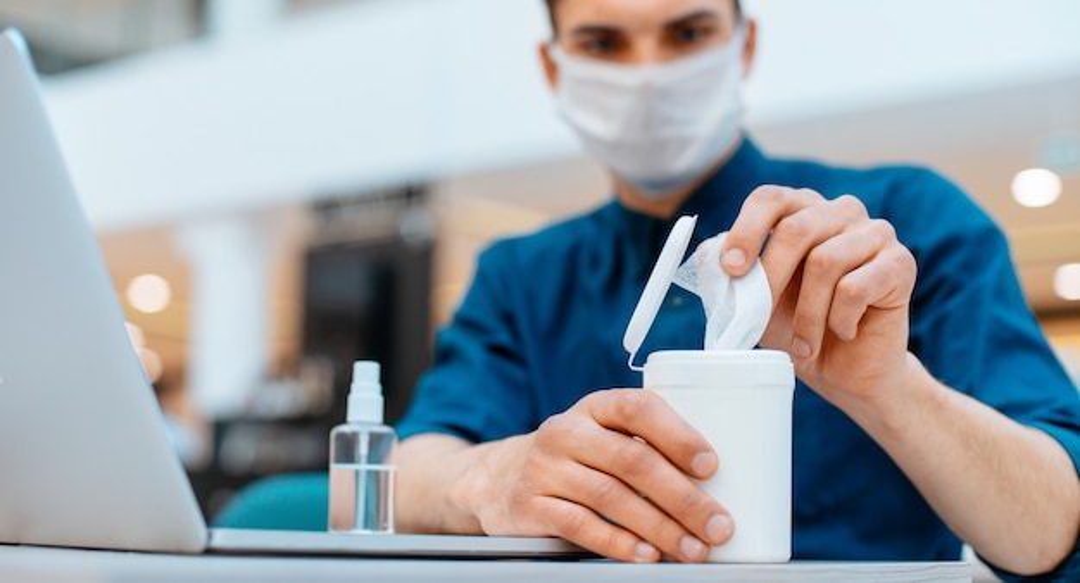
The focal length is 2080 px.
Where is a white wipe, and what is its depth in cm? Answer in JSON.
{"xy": [727, 297], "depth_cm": 104.0}
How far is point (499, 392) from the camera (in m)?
1.655
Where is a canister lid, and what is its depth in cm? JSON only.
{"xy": [658, 287], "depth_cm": 103.1}
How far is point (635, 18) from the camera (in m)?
1.629
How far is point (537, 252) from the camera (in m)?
1.750
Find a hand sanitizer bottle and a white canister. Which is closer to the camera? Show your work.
Hand sanitizer bottle: at (363, 459), depth ≈ 126.2 cm
White canister: at (727, 416), depth ≈ 99.0 cm
Compare the depths: 99.0 < 126.2
Closer: white canister
